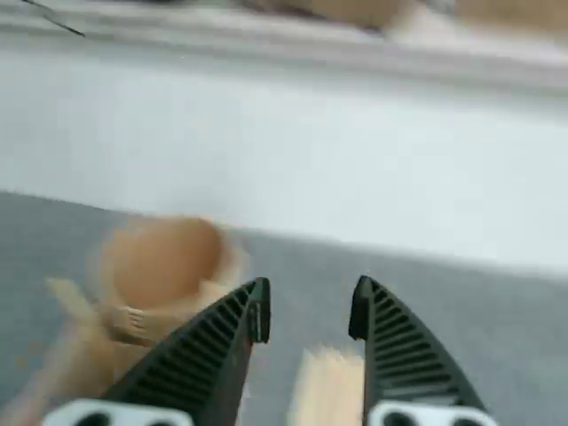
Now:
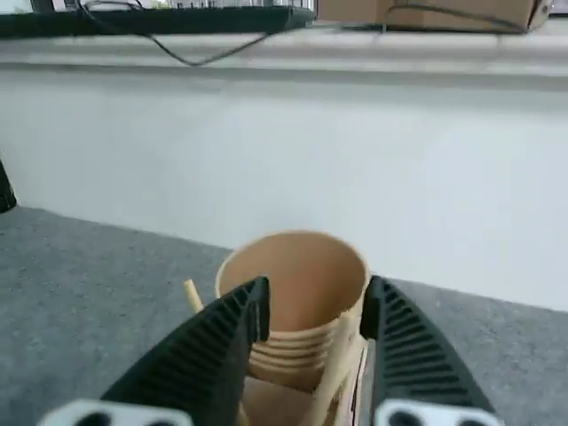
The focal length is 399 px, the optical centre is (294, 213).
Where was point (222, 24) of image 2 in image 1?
out of view
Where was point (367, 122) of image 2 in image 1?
[262, 98]
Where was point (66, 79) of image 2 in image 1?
out of view
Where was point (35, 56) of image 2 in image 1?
out of view
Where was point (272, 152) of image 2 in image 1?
[171, 122]
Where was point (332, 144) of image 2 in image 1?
[229, 117]
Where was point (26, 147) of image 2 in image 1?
out of view
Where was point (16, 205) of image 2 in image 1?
out of view
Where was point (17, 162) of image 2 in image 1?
out of view
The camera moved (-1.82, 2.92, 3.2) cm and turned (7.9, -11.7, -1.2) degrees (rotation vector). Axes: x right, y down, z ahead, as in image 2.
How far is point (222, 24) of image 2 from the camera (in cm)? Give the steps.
In image 1: out of view, so can't triangulate
Depth by eye ≈ 38.5 cm
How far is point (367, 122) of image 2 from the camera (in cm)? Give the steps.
In image 1: (262, 98)
Lens distortion: small
Without the rotation = (262, 98) rotated by (-7.9, 11.7, 1.2) degrees = (345, 156)
Shift in y = 156 − 122 = 34 px
Pixels from centre = 156 − 213 = -57 px
Depth = (focal length × move down − pixels from centre × move ahead) / shift = (399 × 2.92 − (-57) × 3.2) / 34 = (1165.08 − (-182.4)) / 34 = 1347.48 / 34 = 39.6 cm
